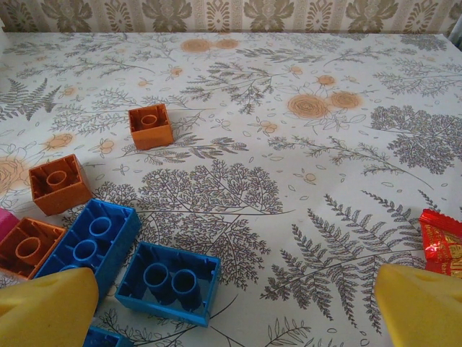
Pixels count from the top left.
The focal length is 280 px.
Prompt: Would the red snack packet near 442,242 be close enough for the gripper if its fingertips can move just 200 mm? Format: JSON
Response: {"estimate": true}

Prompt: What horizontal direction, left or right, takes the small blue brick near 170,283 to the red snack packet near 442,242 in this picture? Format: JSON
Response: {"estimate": "right"}

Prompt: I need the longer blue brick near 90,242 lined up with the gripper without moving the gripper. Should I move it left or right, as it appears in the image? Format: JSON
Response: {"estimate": "right"}

